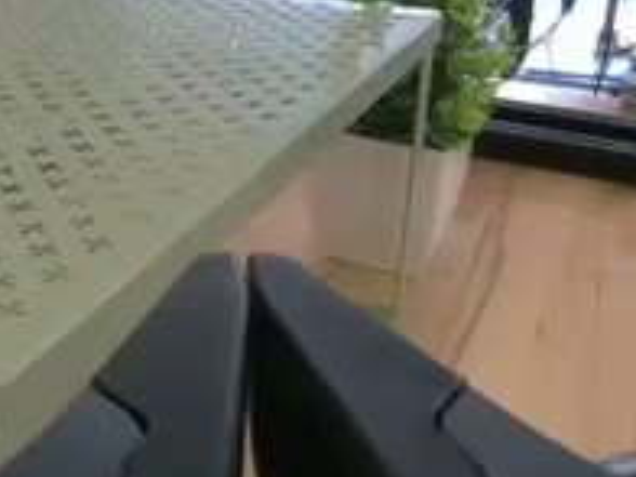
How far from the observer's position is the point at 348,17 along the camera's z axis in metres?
0.434

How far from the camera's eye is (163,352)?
8.1cm

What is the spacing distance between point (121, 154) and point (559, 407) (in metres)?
0.238

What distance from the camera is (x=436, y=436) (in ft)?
0.230

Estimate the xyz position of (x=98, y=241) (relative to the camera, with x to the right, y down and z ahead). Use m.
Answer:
(-0.047, 0.001, 0.224)

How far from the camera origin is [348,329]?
8.7cm

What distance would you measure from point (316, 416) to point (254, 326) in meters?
0.015

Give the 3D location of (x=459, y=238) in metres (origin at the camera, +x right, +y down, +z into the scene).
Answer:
(0.072, -0.001, 0.583)

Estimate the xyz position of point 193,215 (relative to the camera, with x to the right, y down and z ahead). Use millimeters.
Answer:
(-29, -5, 239)

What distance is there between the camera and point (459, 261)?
21.92 inches

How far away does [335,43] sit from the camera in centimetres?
39.4

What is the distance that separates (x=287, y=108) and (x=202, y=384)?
24.4cm

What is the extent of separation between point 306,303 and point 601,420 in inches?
14.48

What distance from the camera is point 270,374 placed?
9.0 centimetres

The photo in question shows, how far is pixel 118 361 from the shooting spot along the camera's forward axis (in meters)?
0.080

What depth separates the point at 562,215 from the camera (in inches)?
24.59
